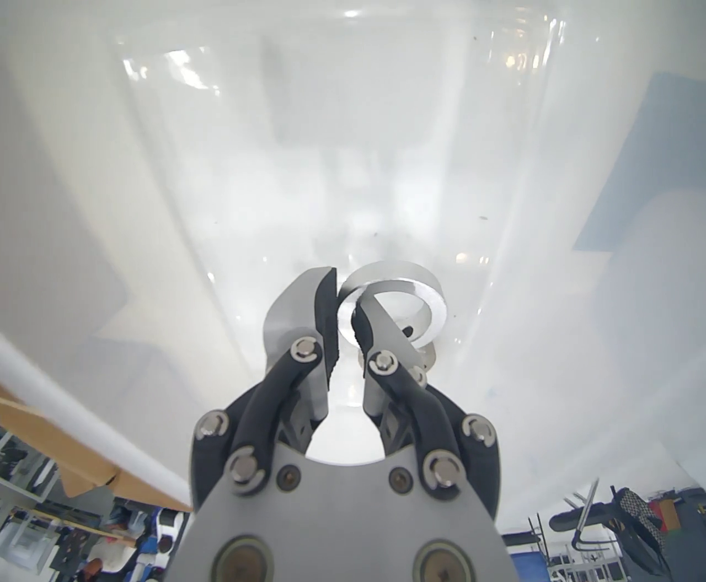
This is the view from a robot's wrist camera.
[INFO] estimated depth of the surface at [167, 267]: 16.7 cm.
[INFO] the surface at [94, 159] vs the surface at [576, 42] farther: The surface at [94, 159].
[INFO] measured depth of the surface at [605, 215]: 12.3 cm.
